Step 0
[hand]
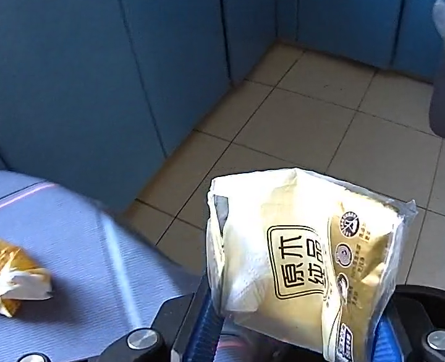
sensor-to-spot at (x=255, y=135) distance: 1.154 m
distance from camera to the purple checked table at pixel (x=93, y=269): 0.234 m
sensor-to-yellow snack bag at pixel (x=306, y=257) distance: 0.094 m
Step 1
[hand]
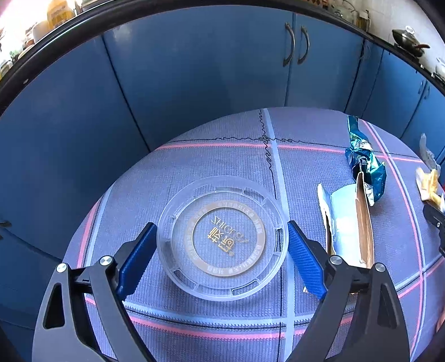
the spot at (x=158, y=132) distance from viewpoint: 0.271 m
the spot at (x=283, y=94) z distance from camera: 0.401 m
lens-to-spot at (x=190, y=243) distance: 0.116 m
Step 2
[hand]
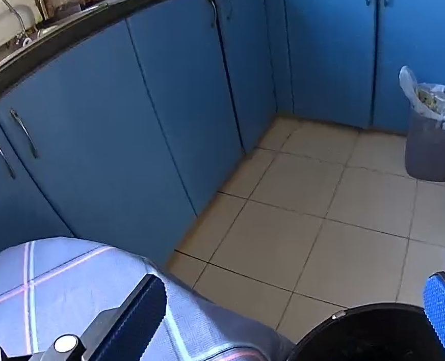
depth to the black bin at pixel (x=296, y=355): 0.261 m
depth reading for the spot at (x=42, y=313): 0.279 m
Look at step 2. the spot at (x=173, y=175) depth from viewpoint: 0.963 m
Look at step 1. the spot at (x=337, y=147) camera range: 0.163 m
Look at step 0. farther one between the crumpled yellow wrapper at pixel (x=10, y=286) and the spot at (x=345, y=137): the spot at (x=345, y=137)
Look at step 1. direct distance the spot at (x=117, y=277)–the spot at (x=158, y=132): 0.252 m
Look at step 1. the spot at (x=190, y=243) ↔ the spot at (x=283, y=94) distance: 0.433 m
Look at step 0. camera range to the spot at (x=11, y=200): 0.282 m
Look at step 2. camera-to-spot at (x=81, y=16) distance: 0.586 m
